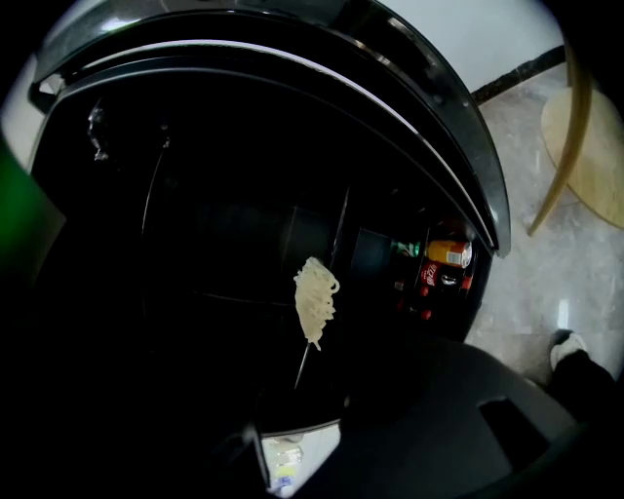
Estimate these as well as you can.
What's the range from the camera to pixel (327, 227)? Measure in inches.
Around 16.0 inches.
depth of pixel (202, 218)
Measure in inches.
Around 12.1 inches.
What's the as-the-crow-flies distance from pixel (202, 218) to pixel (280, 238)? Measure in inches.
Around 7.9 inches.
Tell me the distance between the camera and pixel (280, 238). Measure in inches.
Around 14.7 inches.
what is distance of pixel (251, 211) to the camera
Measure in inches.
Around 13.4 inches.
